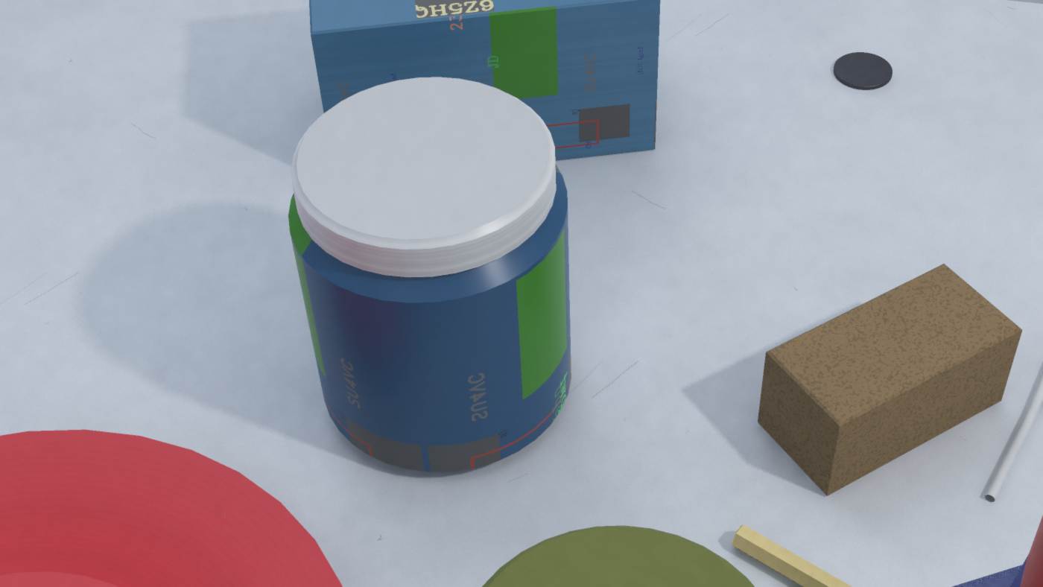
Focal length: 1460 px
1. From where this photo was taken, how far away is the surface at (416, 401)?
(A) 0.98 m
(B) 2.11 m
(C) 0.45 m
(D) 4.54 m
C
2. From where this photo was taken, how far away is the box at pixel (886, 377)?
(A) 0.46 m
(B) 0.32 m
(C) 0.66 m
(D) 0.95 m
A
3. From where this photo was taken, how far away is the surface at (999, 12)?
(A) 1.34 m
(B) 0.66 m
B
